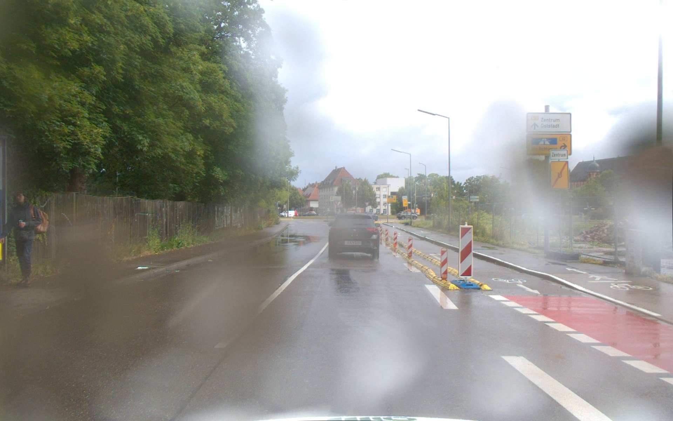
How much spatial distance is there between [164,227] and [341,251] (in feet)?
30.4

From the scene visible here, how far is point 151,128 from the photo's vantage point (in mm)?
15561

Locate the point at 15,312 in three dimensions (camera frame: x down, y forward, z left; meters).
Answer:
(1.58, 8.89, 5.13)

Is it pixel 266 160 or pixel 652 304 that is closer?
pixel 652 304

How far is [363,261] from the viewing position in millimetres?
18660

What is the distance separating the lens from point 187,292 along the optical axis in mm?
11358

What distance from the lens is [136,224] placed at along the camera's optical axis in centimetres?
2078

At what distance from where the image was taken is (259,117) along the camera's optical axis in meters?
27.9

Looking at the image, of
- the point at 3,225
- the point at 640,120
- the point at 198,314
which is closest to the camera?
the point at 198,314

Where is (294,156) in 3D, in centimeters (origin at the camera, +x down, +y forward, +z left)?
(-366, 4300, 364)

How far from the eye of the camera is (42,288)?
11.5m

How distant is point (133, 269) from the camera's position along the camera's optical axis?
15733mm

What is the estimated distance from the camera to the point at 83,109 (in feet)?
38.8

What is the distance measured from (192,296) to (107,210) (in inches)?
358

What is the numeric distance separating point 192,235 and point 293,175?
56.1 ft

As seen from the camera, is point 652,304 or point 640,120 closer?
point 652,304

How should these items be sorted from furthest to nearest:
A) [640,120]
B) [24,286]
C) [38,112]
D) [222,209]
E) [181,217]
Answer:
[222,209], [181,217], [640,120], [24,286], [38,112]

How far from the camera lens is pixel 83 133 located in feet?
37.9

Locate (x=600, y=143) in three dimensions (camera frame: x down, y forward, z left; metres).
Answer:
(-2.12, 19.87, -9.07)

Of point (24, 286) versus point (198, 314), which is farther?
point (24, 286)

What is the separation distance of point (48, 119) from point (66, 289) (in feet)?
11.5

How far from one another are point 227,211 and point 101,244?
19626 millimetres

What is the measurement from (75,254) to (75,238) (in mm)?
1533
